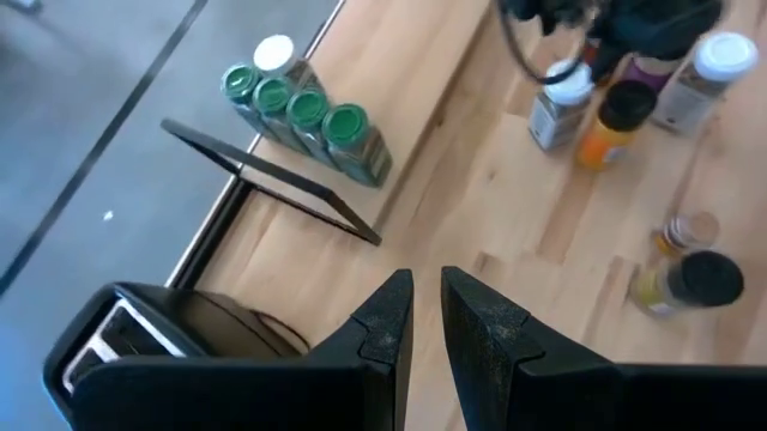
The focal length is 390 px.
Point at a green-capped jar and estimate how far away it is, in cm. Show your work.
Position in the image: (361, 153)
Edges: (337, 161), (379, 131)
Apparent size = √((379 - 337)² + (161 - 131)²) = 52 px
Physical size ≈ 5.1 cm
Depth = focal length × physical size / apparent size = 390 × 5.1 / 52 = 38.2 cm
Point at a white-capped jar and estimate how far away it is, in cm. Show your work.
Position in the image: (560, 103)
Edges: (538, 95), (584, 115)
Apparent size = √((584 - 538)² + (115 - 95)²) = 50 px
Physical size ≈ 5.2 cm
Depth = focal length × physical size / apparent size = 390 × 5.2 / 50 = 40.6 cm
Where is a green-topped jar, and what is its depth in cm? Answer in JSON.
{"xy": [309, 105], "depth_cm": 37.5}
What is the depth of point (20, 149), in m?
1.802
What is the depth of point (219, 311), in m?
0.421
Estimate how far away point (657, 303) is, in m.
0.357
